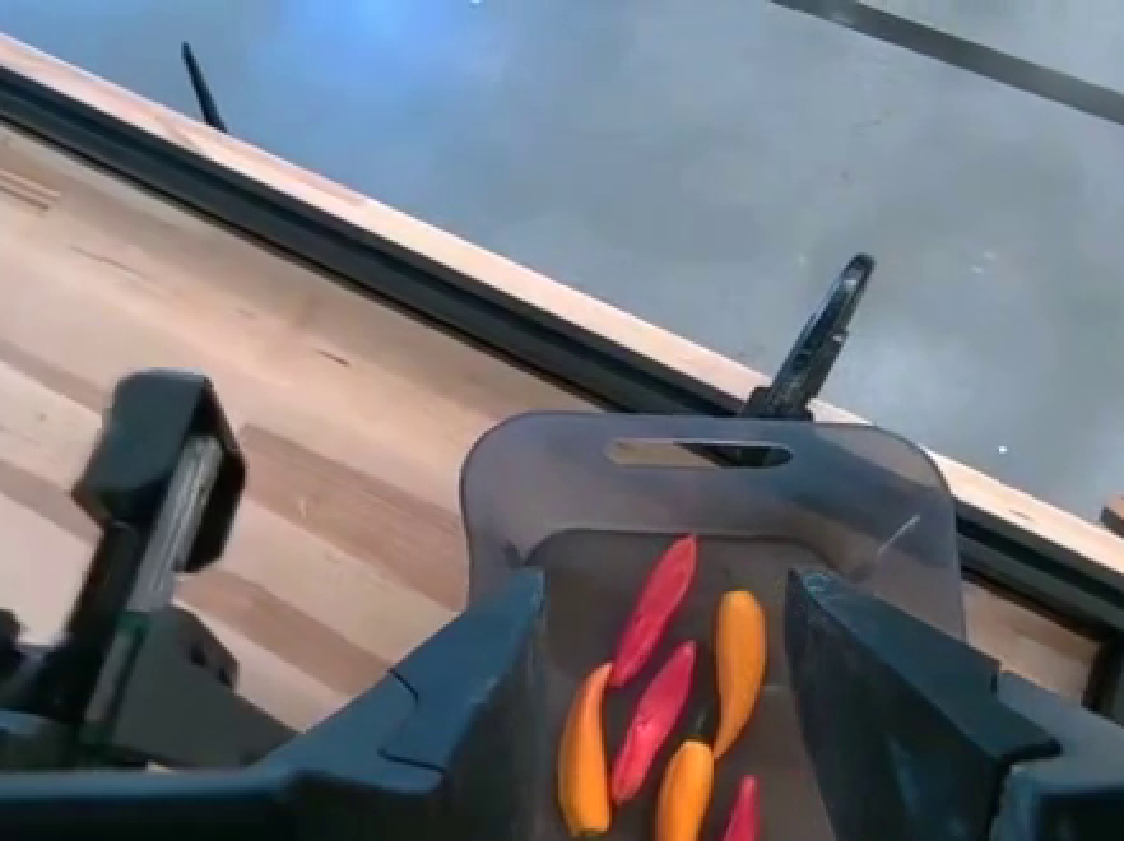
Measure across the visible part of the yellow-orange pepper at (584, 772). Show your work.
Real span: about 4.8 cm
Edges: (584, 681), (584, 834)
Apparent span = 834 - 681 = 153 px
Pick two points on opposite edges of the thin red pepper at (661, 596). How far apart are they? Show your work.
Real span: about 5.9 cm
Edges: (617, 686), (692, 535)
Apparent span = sqrt((692 - 617)^2 + (686 - 535)^2) = 169 px
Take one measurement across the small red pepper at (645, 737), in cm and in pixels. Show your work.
Real span: about 5.6 cm
Edges: (616, 802), (688, 644)
Apparent span = sqrt((688 - 616)^2 + (802 - 644)^2) = 174 px
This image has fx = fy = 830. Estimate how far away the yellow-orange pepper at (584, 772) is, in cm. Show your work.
Distance from the camera = focal length * real span / apparent span = 830 * 4.8 / 153 = 26.0 cm
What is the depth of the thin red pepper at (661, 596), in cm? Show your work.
Distance from the camera = focal length * real span / apparent span = 830 * 5.9 / 169 = 29.0 cm
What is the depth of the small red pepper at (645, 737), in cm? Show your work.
Distance from the camera = focal length * real span / apparent span = 830 * 5.6 / 174 = 26.7 cm
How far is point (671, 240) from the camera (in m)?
1.421
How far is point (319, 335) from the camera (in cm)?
34.5
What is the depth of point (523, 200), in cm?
145.4
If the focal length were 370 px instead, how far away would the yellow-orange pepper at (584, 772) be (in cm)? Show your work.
Distance from the camera = focal length * real span / apparent span = 370 * 4.8 / 153 = 11.6 cm
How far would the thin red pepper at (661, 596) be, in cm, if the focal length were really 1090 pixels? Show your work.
Distance from the camera = focal length * real span / apparent span = 1090 * 5.9 / 169 = 38.1 cm
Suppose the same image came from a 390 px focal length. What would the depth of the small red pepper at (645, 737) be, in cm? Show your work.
Distance from the camera = focal length * real span / apparent span = 390 * 5.6 / 174 = 12.6 cm
